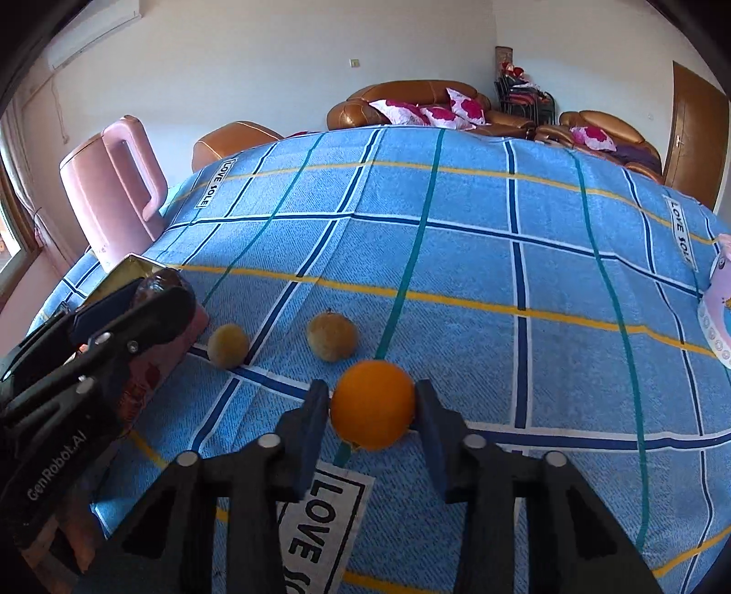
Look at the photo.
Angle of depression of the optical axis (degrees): 45
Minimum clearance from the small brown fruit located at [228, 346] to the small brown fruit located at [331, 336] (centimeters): 4
